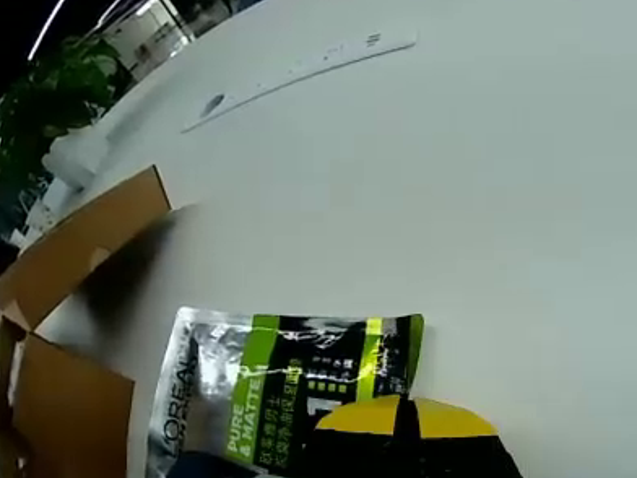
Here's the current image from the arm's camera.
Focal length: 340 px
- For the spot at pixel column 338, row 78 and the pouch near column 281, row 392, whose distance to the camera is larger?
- The spot at pixel column 338, row 78
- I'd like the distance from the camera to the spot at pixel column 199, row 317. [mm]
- 192 millimetres
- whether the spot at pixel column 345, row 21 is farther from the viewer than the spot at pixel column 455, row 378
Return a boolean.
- True
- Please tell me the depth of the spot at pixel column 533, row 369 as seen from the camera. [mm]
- 99 millimetres
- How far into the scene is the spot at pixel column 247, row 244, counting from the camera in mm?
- 214 millimetres
